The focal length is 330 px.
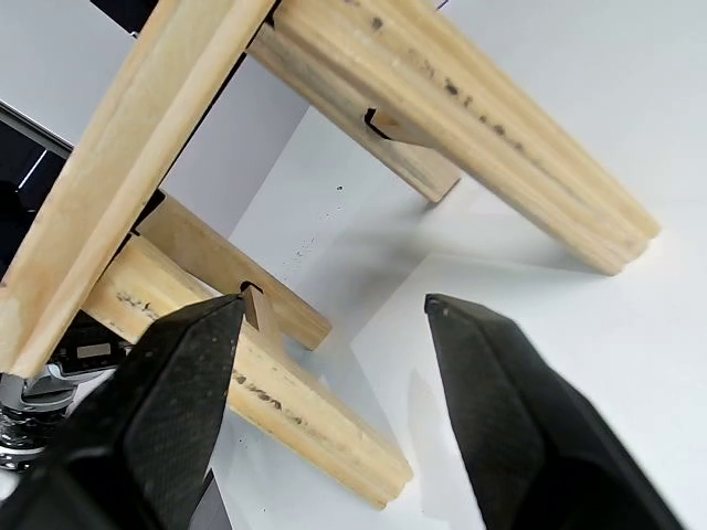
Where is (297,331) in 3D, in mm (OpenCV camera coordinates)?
(-52, 49, 340)

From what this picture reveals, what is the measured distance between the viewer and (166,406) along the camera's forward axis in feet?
0.201

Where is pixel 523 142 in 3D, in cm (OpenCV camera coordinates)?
(7.6, -6.1, 14.6)

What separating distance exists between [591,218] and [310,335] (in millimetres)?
255

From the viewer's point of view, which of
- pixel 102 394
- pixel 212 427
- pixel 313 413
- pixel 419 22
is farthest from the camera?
pixel 313 413

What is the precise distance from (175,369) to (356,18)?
5.05 inches

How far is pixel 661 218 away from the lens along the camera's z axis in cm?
17.5

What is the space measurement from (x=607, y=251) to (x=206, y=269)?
277 mm

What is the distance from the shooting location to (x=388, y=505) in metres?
0.208

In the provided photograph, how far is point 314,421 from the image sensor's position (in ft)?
0.621

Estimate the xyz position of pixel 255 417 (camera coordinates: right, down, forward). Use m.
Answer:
(-0.050, 0.073, 0.182)

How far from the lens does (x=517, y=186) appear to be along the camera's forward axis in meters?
0.153

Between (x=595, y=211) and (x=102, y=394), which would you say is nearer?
(x=102, y=394)

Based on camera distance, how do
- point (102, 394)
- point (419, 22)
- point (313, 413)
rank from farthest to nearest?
1. point (313, 413)
2. point (419, 22)
3. point (102, 394)

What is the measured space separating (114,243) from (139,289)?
2.8 centimetres

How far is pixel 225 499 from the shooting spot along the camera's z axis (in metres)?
0.344

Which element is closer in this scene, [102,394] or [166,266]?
[102,394]

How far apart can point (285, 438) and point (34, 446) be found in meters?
0.297

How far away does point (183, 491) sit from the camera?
2.62 inches

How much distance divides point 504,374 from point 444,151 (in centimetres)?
11.6

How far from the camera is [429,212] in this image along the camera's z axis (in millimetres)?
319

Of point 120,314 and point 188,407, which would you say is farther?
point 120,314

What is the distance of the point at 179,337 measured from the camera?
67 millimetres
